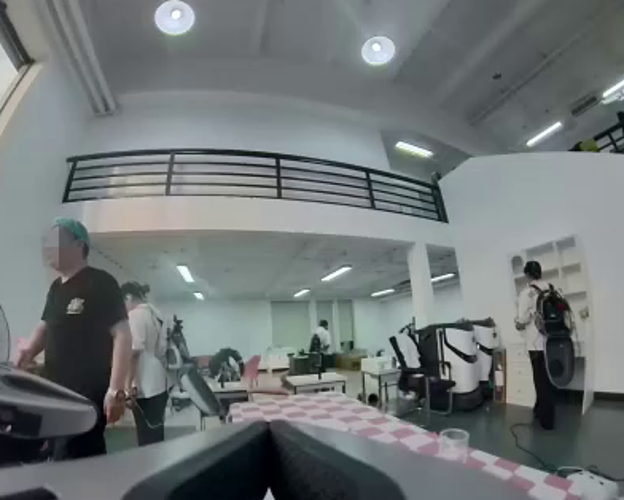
Do you think the spot at [346, 236] or the table near [387, 429] is closer to the camera? (Use 'none' if it's out of view.) Answer: the table near [387, 429]
How far is the spot at [269, 365] from me, looking through this camera? Answer: about 5.88 m
